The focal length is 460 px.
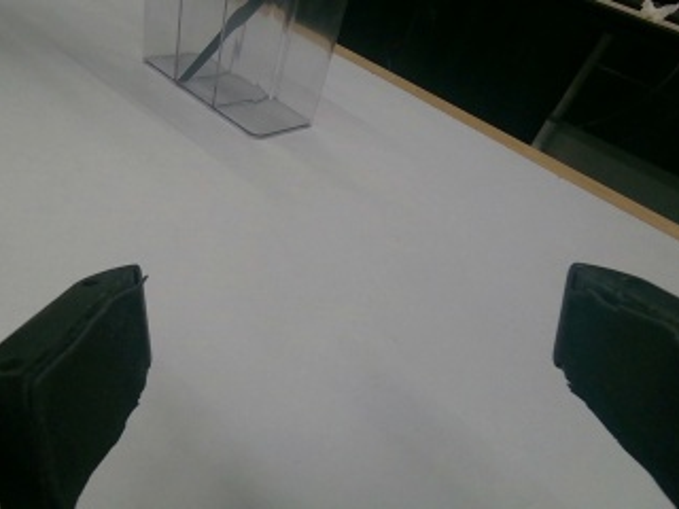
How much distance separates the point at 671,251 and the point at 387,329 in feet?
0.867

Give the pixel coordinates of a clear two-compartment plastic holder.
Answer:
(242,58)

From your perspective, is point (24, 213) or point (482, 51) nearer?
point (24, 213)

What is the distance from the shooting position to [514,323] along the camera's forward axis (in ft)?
0.754

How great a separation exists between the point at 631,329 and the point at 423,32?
171.9 cm

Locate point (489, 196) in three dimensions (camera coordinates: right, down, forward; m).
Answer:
(0.104, -0.041, 0.328)

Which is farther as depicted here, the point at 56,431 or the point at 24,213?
the point at 24,213

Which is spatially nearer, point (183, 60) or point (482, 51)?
point (183, 60)

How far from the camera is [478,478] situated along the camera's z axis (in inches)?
6.29

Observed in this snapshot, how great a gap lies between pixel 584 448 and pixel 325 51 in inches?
9.95

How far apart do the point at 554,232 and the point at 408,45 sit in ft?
4.962

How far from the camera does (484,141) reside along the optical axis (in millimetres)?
412

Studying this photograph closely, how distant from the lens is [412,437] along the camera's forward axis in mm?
164

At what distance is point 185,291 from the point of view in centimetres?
18.1

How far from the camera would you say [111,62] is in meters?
0.314

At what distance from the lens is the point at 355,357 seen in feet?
0.602

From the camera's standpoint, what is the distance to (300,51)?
0.281 meters

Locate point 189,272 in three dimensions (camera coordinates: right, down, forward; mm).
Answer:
(-63, 8, 189)
